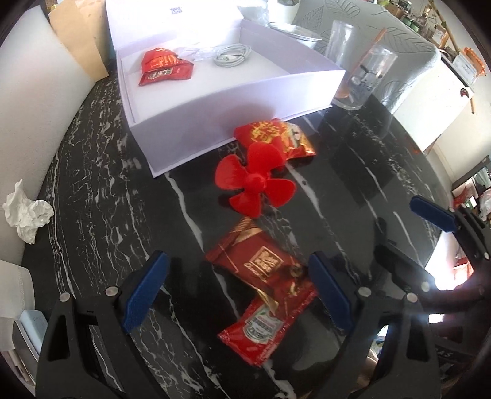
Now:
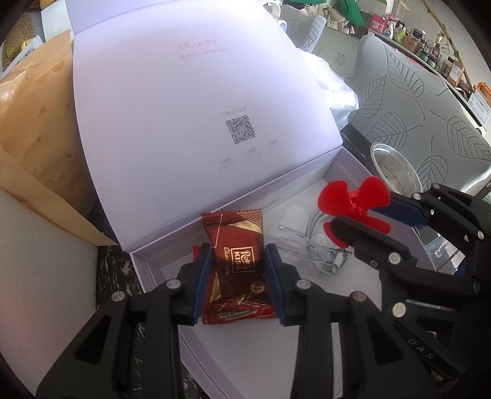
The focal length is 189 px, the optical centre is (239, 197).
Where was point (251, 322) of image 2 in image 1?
[166, 83]
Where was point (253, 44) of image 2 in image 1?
out of view
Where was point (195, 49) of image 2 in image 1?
out of view
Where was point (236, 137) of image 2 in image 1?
[173, 13]
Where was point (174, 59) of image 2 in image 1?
out of view
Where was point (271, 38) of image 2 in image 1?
out of view
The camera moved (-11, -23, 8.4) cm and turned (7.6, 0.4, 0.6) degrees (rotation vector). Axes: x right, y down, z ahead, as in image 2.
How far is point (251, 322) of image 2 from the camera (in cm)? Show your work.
In image 1: (166, 83)
Lens distortion: too large to triangulate
Depth ≈ 13.7 cm
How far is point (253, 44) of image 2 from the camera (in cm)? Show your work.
In image 1: out of view, so can't triangulate
Depth ≈ 13.8 cm
